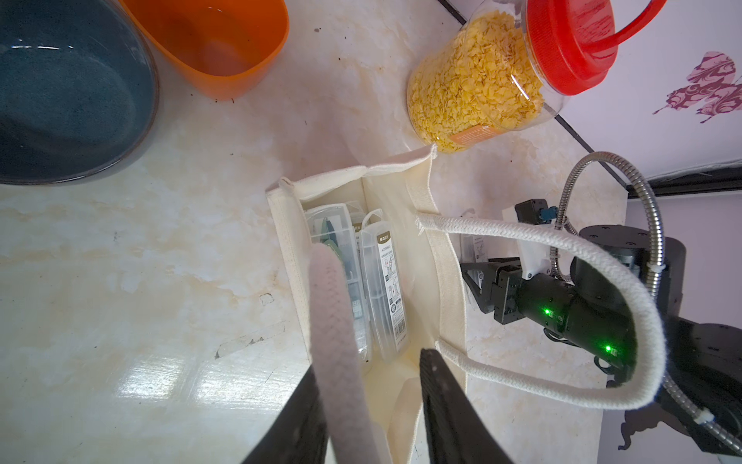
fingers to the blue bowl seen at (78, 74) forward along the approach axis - 184 mm
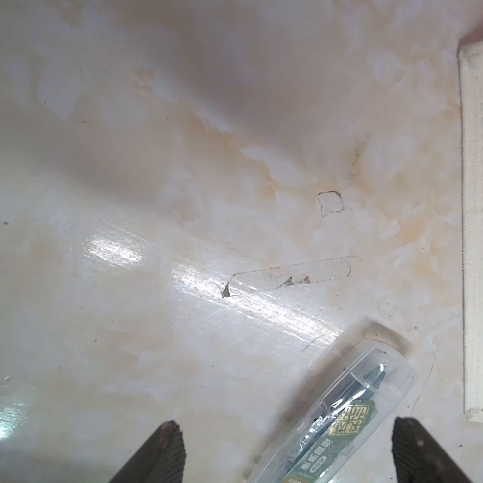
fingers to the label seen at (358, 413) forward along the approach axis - 72 mm
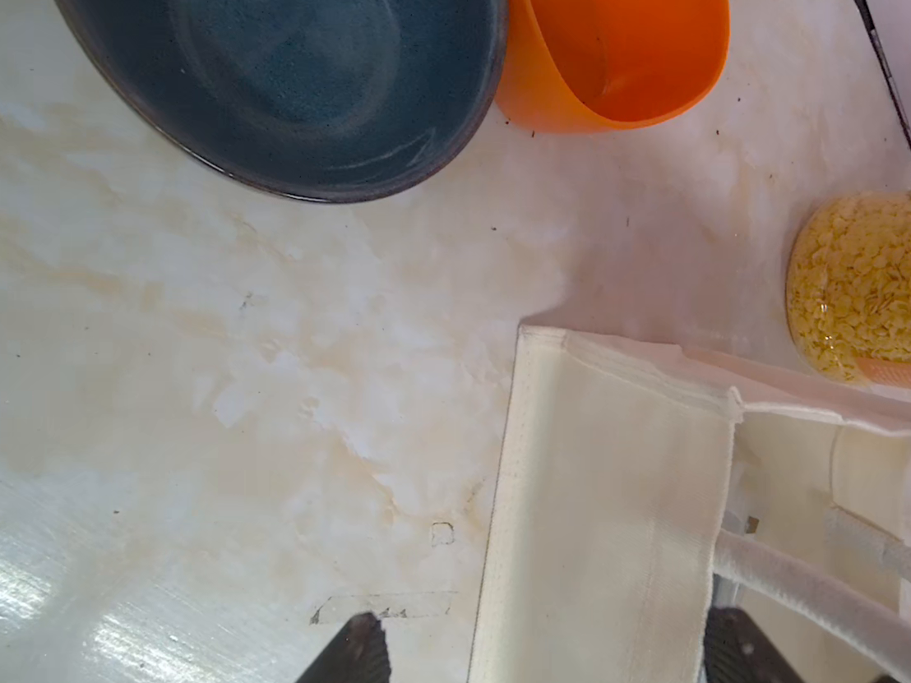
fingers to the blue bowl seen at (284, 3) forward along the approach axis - 196 mm
